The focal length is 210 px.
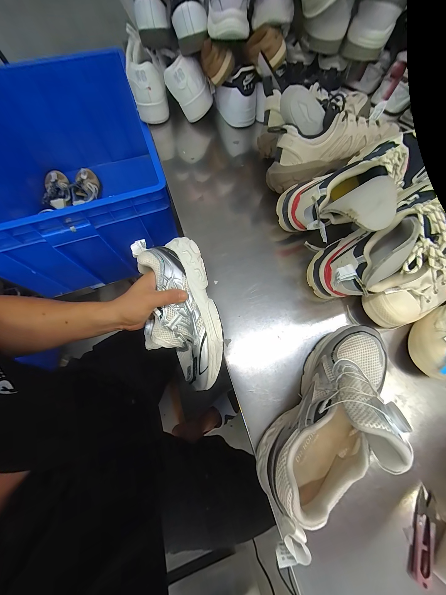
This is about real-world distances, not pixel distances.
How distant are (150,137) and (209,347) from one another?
67.7cm

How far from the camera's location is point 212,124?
2.010ft

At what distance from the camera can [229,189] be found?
79.2 centimetres

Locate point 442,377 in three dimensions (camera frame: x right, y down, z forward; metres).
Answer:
(0.332, 0.122, 0.311)

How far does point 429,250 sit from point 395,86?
0.60 meters

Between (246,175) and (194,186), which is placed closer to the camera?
(246,175)

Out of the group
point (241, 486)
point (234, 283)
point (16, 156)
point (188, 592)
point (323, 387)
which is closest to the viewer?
point (323, 387)

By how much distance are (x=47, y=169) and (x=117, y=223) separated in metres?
0.85

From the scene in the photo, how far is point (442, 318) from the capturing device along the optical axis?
0.33 metres

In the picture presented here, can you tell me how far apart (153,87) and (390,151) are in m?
0.56

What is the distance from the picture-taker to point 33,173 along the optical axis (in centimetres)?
100.5

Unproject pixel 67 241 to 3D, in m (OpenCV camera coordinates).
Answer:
(-0.409, -0.147, 0.541)

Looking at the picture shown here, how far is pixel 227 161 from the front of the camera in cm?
69.8

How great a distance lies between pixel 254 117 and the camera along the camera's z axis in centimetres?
58.9

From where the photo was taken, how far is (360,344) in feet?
0.98

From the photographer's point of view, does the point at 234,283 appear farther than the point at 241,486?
No

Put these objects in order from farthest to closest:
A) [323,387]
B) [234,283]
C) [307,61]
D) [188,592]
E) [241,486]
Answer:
[188,592], [307,61], [241,486], [234,283], [323,387]

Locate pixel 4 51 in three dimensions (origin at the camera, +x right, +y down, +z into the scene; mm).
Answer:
(-1344, -1512, 1263)

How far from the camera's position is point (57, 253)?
57.3cm

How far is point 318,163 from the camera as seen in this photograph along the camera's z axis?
0.41 meters

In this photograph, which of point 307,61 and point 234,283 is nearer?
point 234,283

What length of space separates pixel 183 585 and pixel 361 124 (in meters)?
1.46

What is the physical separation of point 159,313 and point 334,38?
0.77 meters
